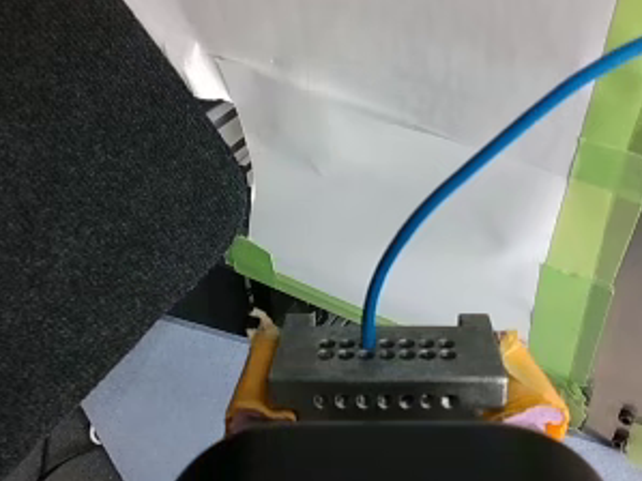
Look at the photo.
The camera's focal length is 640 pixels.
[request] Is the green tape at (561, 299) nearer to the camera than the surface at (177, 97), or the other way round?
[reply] the green tape at (561, 299)
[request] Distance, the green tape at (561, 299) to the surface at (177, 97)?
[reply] about 317 mm
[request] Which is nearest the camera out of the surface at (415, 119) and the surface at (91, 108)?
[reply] the surface at (415, 119)
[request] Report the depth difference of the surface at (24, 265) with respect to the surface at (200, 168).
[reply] about -83 mm
